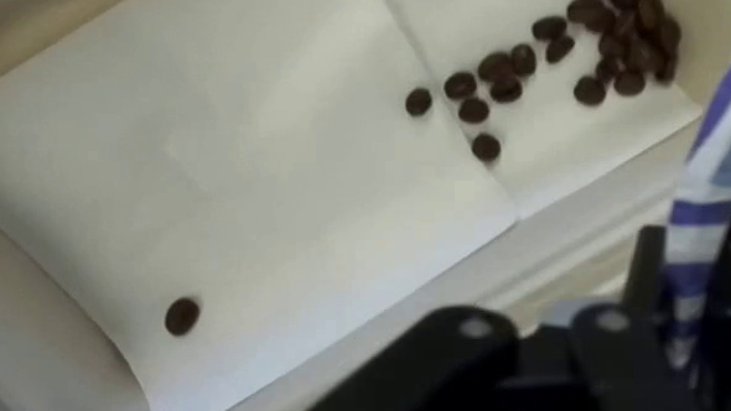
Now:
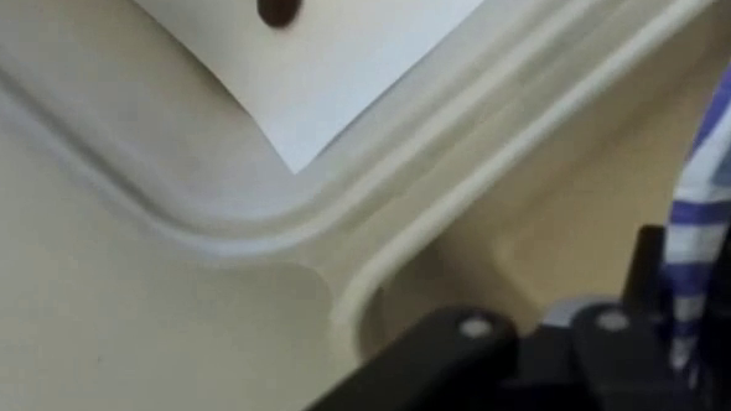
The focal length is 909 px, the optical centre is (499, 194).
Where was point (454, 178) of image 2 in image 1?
out of view
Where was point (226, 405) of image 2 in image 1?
out of view
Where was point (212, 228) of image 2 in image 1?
out of view
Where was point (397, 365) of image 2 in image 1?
on the gripper
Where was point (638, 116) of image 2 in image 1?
out of view
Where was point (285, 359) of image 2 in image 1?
out of view
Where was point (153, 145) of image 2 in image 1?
out of view
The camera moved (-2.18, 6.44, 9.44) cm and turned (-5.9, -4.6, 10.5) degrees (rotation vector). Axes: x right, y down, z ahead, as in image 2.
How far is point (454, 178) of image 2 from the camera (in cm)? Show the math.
In image 1: out of view, so can't triangulate
Depth ≈ 17.7 cm
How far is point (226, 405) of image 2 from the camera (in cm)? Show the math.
In image 1: out of view, so can't triangulate
Depth ≈ 23.1 cm
